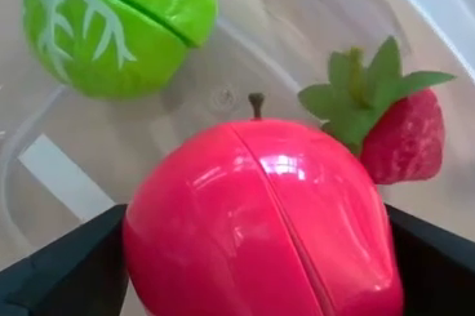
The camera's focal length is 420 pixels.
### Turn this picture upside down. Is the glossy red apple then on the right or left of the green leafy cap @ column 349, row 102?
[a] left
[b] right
[b] right

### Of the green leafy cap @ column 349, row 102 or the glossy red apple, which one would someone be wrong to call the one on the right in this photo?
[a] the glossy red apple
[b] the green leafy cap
[a] the glossy red apple

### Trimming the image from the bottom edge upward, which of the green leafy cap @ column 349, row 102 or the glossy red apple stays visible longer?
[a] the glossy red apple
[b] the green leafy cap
[b] the green leafy cap

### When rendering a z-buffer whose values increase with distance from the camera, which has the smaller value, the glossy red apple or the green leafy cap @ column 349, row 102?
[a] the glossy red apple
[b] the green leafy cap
[a] the glossy red apple

